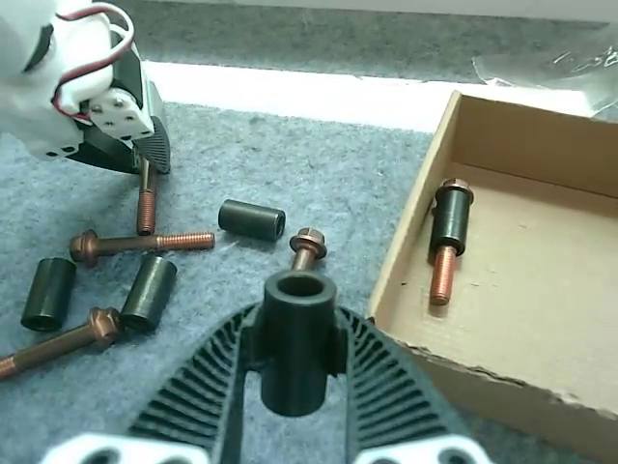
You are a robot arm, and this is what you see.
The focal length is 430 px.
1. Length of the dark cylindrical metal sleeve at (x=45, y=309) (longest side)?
3.7 cm
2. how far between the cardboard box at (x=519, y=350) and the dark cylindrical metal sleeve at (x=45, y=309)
22.6 cm
